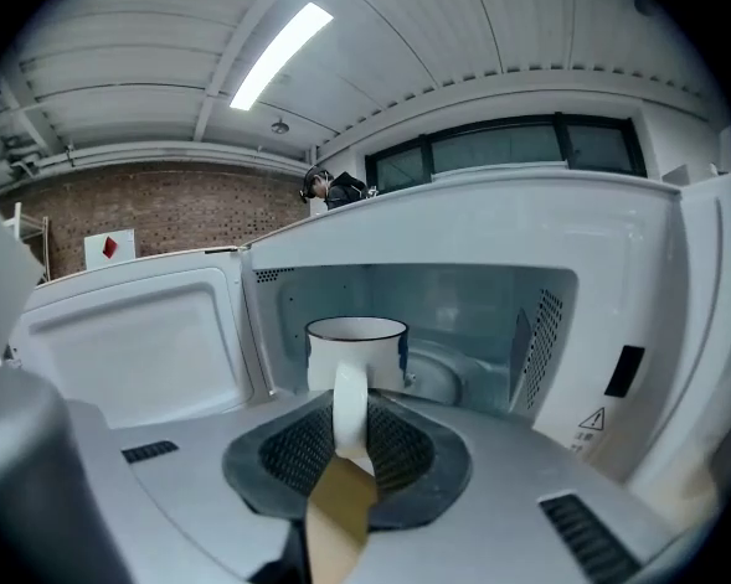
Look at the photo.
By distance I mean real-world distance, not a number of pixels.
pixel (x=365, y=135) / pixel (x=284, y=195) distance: 5.2 feet
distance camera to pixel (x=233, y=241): 7.4 feet
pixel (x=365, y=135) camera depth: 7.1 feet
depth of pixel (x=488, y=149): 5.8 feet
